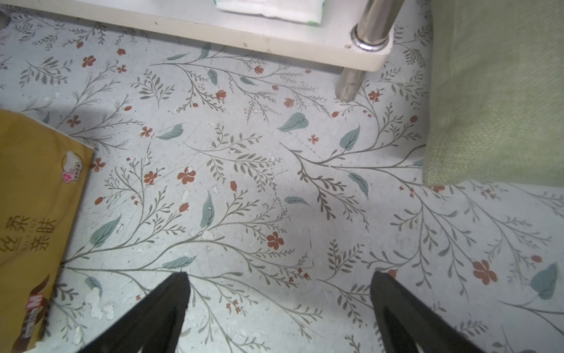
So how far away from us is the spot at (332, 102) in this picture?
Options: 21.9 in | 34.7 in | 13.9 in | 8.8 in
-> 8.8 in
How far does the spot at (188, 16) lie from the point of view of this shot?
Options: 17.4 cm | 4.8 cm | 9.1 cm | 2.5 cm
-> 17.4 cm
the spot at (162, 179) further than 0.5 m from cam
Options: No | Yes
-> No
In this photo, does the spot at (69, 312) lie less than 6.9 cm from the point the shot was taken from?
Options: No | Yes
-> No
